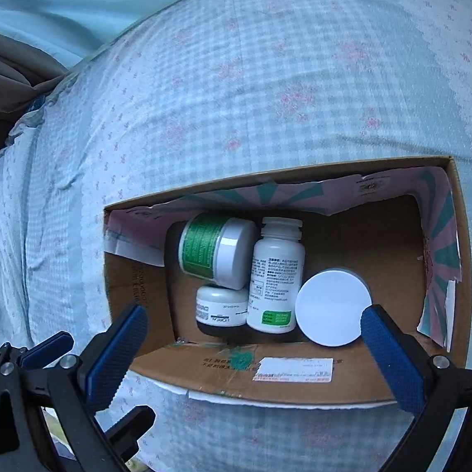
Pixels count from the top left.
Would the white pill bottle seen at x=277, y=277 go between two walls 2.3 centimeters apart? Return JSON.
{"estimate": false}
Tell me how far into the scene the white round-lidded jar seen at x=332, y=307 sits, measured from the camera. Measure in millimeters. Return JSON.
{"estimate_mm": 199}
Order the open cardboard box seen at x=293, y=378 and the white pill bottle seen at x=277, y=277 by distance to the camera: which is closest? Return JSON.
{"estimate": "open cardboard box"}
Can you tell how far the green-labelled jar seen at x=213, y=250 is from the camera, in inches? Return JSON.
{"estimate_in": 8.4}
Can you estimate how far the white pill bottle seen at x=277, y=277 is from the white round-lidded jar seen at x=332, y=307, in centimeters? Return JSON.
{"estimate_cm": 5.4}
